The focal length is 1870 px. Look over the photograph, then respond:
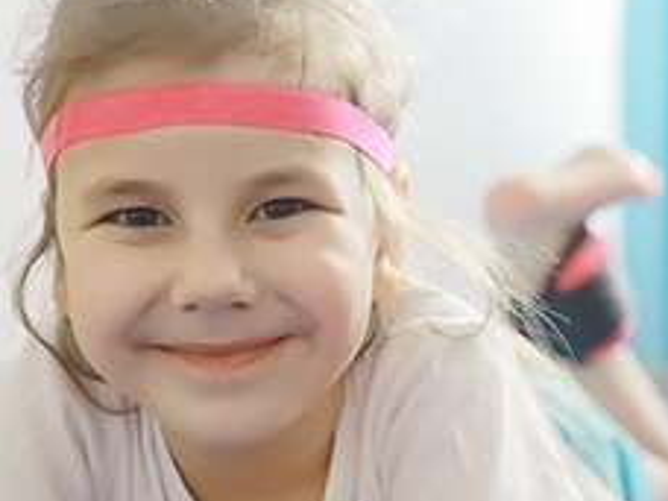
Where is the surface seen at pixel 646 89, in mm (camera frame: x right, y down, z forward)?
(460, -239, 2758)

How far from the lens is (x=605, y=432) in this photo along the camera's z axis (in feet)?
4.61

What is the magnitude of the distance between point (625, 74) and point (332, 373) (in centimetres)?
193

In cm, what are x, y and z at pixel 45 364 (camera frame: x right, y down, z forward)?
(-15, 6, 103)

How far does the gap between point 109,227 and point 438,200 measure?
1.91 meters

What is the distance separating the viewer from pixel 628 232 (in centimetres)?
283

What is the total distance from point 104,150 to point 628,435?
0.81 meters

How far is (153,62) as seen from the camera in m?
0.92

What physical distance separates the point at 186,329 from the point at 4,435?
16 cm

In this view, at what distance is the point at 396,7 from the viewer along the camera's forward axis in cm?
119

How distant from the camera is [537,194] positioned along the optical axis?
1.53 meters

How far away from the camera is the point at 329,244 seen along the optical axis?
35.8 inches

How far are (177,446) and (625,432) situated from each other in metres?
0.69

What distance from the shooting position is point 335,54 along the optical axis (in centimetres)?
95

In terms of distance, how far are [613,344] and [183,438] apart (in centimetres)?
70

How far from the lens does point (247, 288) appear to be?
884 mm

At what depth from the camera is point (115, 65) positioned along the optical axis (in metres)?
0.93

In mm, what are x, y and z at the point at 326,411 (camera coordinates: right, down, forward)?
(-4, 86, 999)
